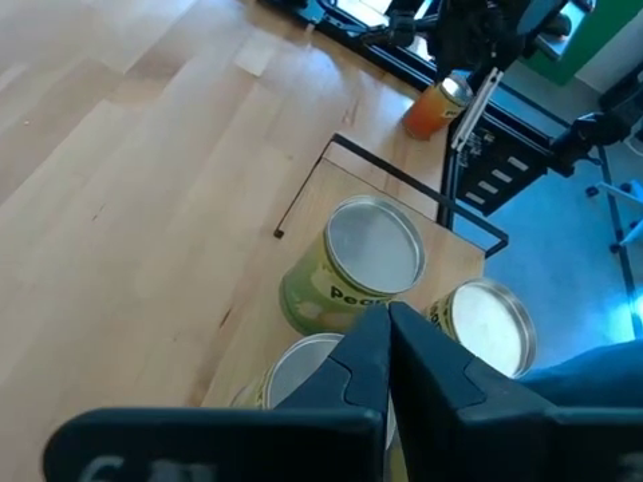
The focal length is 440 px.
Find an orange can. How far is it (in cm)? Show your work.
Pixel: (442, 101)
Endpoints: (408, 132), (465, 81)
Apparent span = sqrt((465 - 408)^2 + (132 - 81)^2) = 76 px
Real span ≈ 12.0 cm
Distance = focal length * real span / apparent span = 440 * 12.0 / 76 = 69.5 cm
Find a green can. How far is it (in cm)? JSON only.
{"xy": [359, 265], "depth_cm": 25.8}
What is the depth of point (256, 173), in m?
0.566
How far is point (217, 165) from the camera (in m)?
0.545
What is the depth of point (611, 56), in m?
3.035
